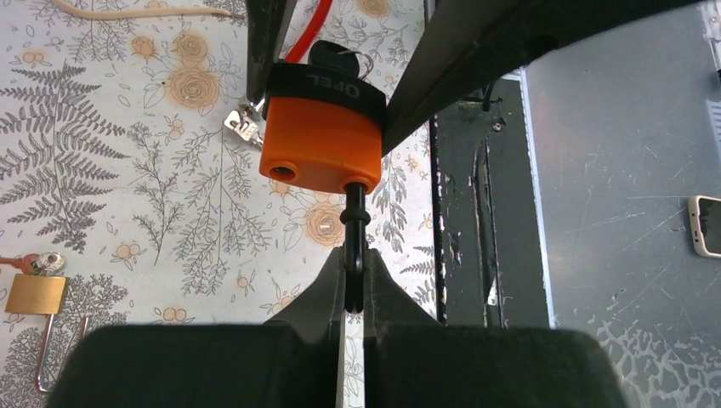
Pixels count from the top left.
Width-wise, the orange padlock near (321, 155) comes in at 4.1 cm.
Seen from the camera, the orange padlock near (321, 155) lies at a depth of 12.1 cm.
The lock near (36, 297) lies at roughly 25.0 cm from the camera.
